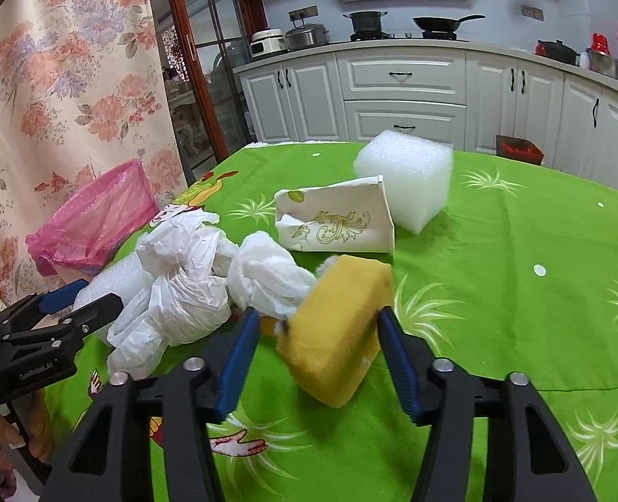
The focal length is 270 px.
greater camera distance (the point at (416,122), the point at (366,396))	point at (416,122)
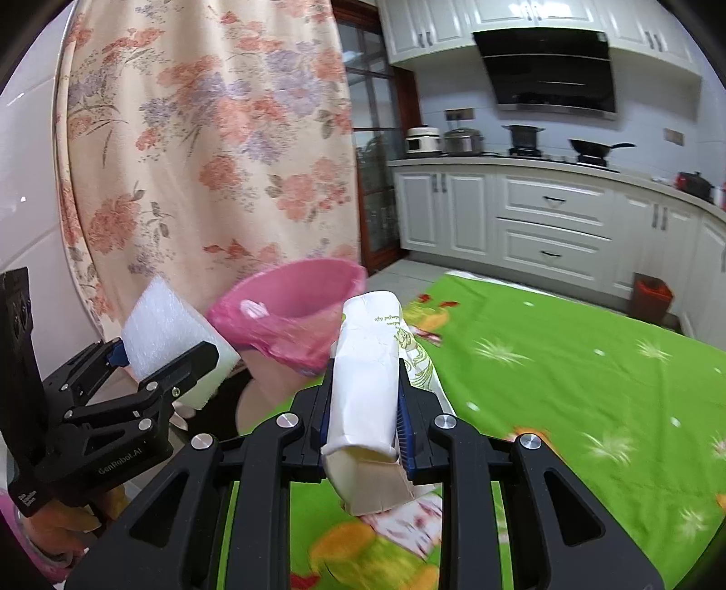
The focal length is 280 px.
greater camera distance (the point at (189,185), the point at (532,117))	point at (532,117)
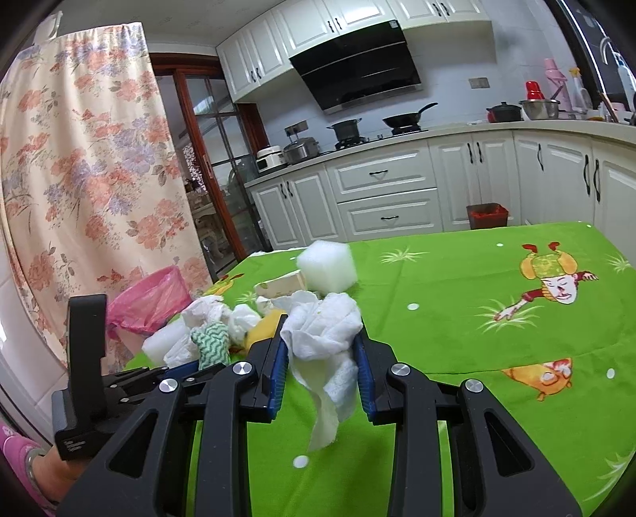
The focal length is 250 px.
greater camera distance (the point at (369,154), the point at (121,354))	point at (369,154)
